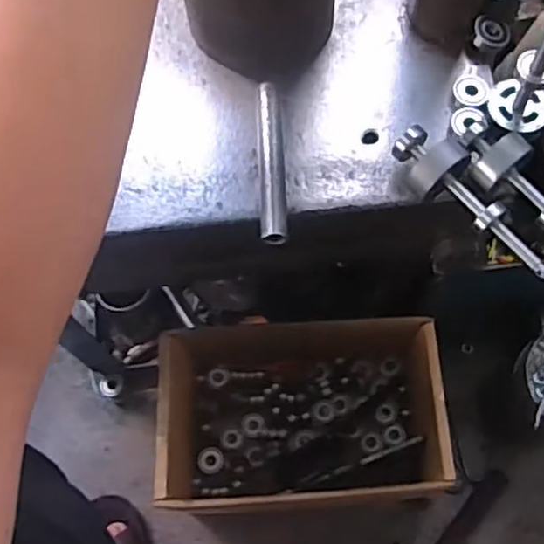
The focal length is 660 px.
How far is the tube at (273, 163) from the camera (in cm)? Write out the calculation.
Opposite edges: (268, 82), (275, 246)
Actual size ≈ 13.2 cm
Size in the image = √((275 − 268)² + (246 − 82)²) = 164 px
Depth = focal length × actual size / size in the image = 660 × 13.2 / 164 = 53.1 cm
